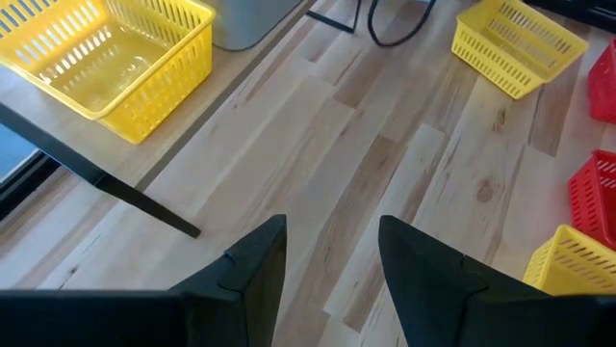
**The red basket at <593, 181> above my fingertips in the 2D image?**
Yes.

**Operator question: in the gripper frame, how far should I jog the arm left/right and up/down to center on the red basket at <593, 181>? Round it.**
It's 12 inches to the right and 3 inches down in the gripper's frame.

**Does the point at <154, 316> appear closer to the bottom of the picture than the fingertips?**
Yes.

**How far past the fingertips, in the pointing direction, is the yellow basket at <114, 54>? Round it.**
Roughly 8 inches ahead of the tips.

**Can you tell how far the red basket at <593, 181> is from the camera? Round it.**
Its depth is about 14 inches.

